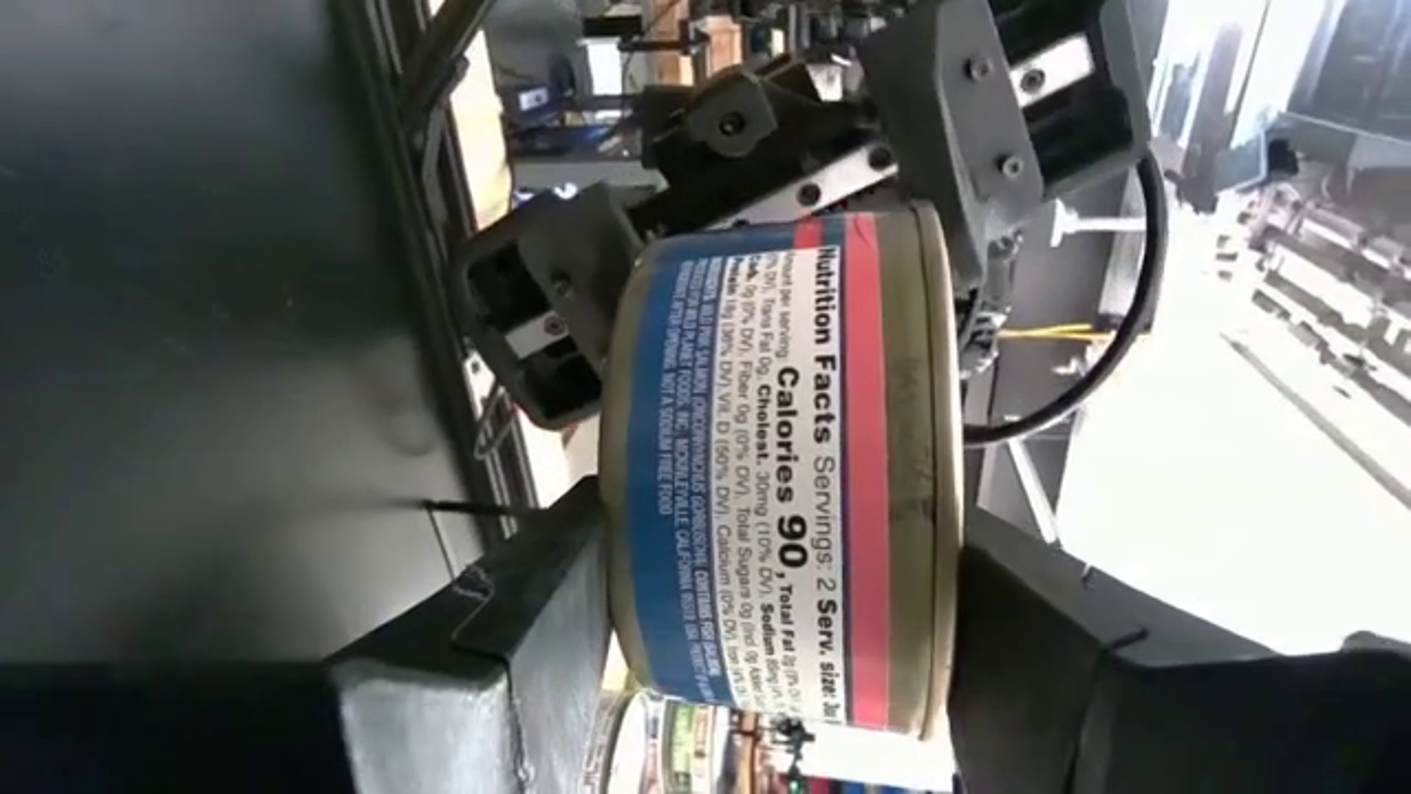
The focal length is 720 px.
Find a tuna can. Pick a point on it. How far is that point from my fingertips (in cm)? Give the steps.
Where the fingertips would meet: pixel (773, 514), depth ≈ 10.9 cm
Tuna can: pixel (781, 440), depth ≈ 8.6 cm
Ahead = object depth - fingertip depth = 8.6 - 10.9 = -2.3 cm
Right of the fingertips ≈ -0.1 cm
Down from the fingertips ≈ -1.3 cm
Distance = √(ahead² + right² + down²) = √((-2.3)² + (-0.1)² + (-1.3)²) = 2.6 cm
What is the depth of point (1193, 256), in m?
3.795
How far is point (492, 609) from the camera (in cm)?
6.6
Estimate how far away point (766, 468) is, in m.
0.086
